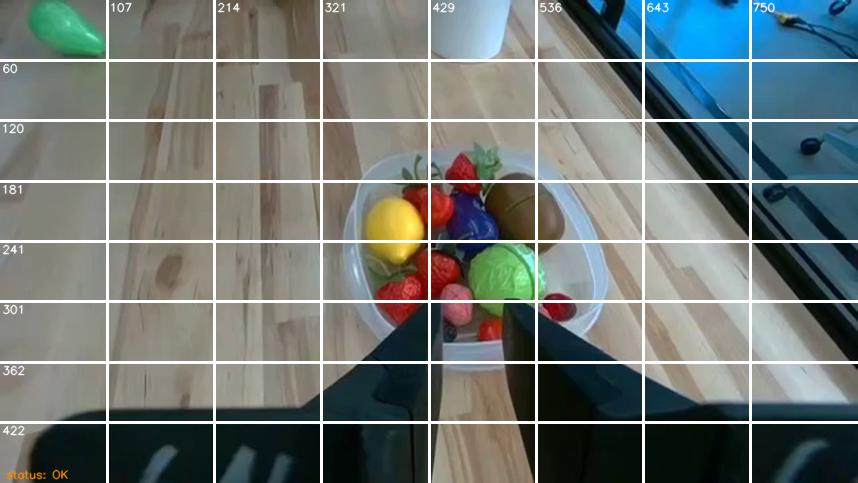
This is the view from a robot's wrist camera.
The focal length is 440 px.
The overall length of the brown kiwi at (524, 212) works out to 6cm.
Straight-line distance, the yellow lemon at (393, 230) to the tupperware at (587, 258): 16cm.
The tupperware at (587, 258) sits 35cm from the camera.
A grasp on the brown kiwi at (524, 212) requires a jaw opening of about 4cm.
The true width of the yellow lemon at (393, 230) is 4cm.
